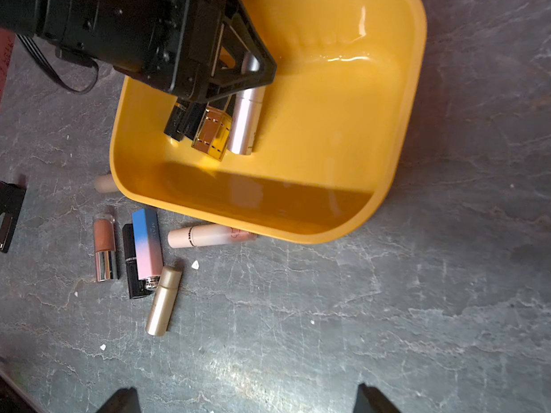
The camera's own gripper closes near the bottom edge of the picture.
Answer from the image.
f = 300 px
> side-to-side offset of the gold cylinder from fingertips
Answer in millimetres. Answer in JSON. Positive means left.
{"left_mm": 80}
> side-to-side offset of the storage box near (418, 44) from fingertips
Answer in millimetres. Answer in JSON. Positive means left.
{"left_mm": -96}
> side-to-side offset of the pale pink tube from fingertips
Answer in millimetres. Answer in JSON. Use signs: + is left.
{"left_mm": 32}
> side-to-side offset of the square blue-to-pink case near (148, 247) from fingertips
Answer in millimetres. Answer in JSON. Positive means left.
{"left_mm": 101}
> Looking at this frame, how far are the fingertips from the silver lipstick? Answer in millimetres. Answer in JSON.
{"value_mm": 227}
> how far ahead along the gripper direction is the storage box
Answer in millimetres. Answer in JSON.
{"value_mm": 131}
